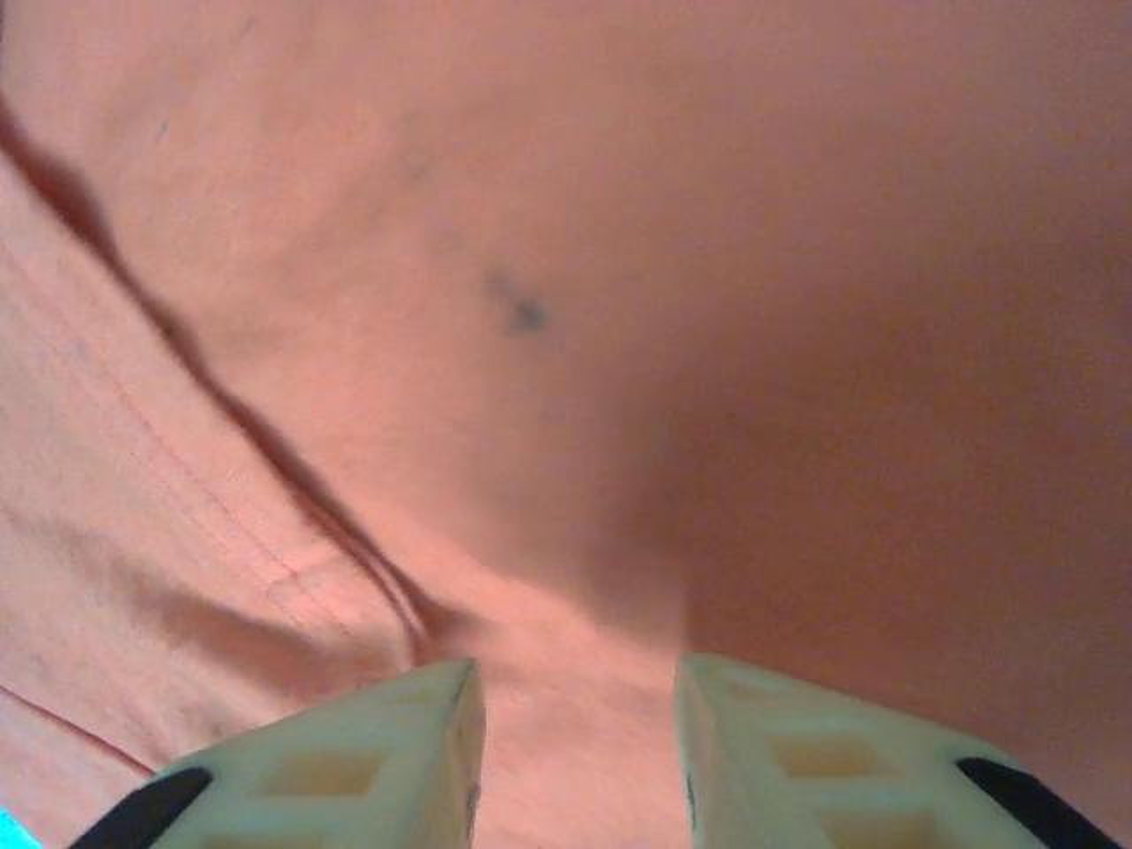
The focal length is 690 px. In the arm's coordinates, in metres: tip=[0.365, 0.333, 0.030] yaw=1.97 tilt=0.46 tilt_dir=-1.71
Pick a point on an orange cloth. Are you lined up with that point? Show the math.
Orange cloth: pixel (568, 344)
Going straight down, the gripper lands at: (611, 643)
Error right in the picture ≈ -0.006 m
Error up in the picture ≈ 0.045 m
Picture right, in the arm's axes = (cos(yaw), sin(yaw)) = (cos(1.97), sin(1.97)) = (-0.389, 0.921)
Picture up, in the arm's axes = (-sin(yaw), cos(yaw)) = (-0.921, -0.389)
Move = error right × picture right + error up × picture up = -0.006 × (-0.389, 0.921) + 0.045 × (-0.921, -0.389) = (-0.039, -0.023) m
Goal = tip + move = (0.365, 0.333) + (-0.039, -0.023) = (0.326, 0.310) m
Distance to move = √((-0.039)² + (-0.023)²) = 0.045 m
Lined up (within 0.02 m)? 0.045 ≥ 0.02, so no
